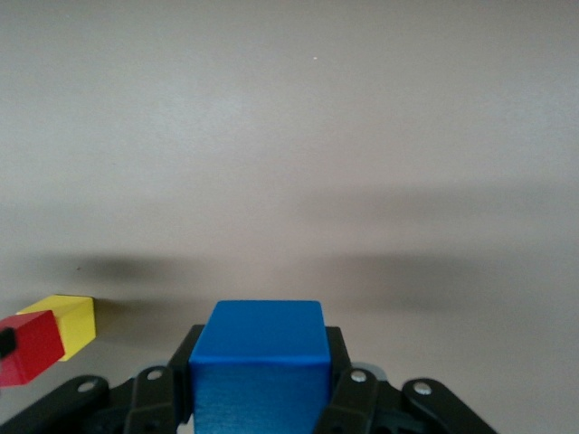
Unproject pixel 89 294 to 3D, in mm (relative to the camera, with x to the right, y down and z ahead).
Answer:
(-227, 85, 388)

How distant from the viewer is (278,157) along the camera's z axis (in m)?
0.343

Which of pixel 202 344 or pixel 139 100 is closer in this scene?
pixel 202 344

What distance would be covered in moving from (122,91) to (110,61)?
3.0 centimetres

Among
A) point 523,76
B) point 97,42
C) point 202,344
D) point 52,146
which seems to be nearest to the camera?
point 202,344

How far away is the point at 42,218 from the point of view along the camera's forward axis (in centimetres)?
37.6

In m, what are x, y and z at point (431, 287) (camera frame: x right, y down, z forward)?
(0.142, 0.070, 0.353)

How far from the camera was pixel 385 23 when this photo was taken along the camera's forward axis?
31.3 cm

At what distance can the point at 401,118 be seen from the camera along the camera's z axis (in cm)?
32.6

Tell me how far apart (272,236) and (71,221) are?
21.9 cm

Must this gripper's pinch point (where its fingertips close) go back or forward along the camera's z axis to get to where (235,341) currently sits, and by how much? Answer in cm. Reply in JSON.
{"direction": "back", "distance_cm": 2.9}

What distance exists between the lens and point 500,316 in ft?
1.155

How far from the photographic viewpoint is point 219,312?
158mm

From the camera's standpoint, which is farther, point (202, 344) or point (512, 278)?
point (512, 278)

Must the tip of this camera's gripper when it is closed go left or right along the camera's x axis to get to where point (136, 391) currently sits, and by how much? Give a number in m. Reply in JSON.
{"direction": "left", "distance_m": 0.038}

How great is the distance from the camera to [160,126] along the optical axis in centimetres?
34.7

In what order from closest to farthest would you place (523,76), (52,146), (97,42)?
(523,76)
(97,42)
(52,146)

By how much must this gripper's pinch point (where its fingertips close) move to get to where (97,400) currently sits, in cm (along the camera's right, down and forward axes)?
(-4.7, -0.5, -6.0)

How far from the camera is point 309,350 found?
5.11 inches

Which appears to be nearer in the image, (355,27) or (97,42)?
(355,27)

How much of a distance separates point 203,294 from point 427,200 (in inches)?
9.86

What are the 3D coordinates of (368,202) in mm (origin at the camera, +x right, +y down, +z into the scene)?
(75, -16, 343)

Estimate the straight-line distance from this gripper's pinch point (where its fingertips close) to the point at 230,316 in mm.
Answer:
25

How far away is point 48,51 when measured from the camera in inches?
13.52

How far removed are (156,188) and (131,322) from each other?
0.512 ft

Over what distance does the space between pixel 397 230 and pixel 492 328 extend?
143mm

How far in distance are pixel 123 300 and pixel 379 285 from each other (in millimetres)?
279
